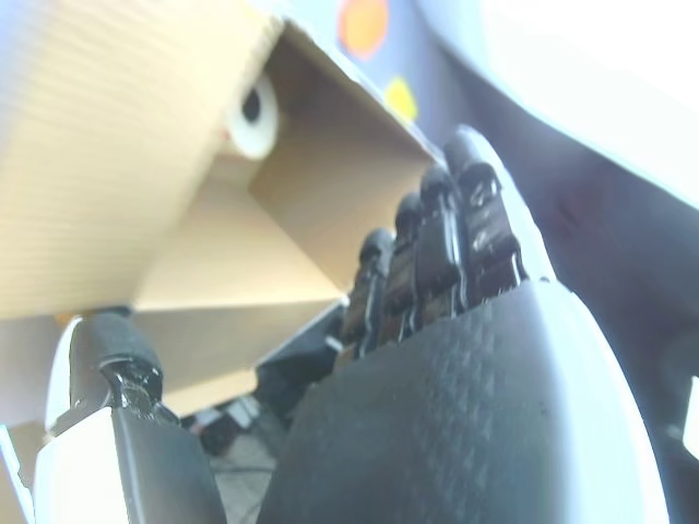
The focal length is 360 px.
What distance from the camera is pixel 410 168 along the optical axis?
0.277m

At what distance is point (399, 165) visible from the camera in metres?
0.282
